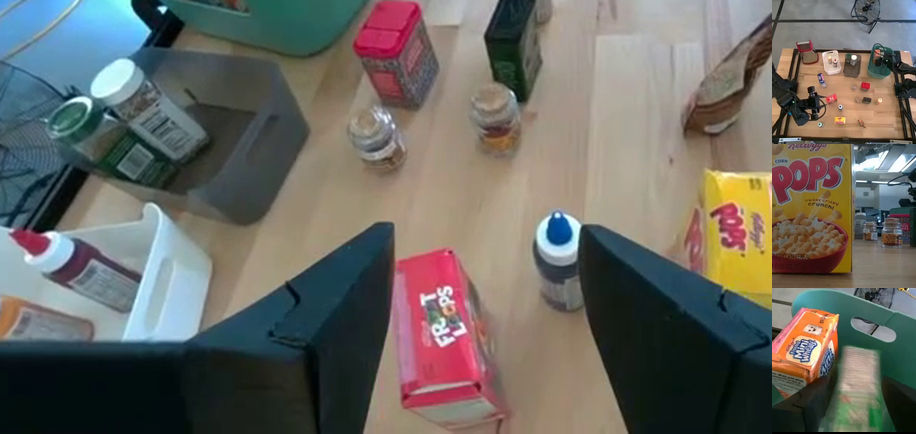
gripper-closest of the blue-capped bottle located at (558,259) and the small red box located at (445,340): The small red box
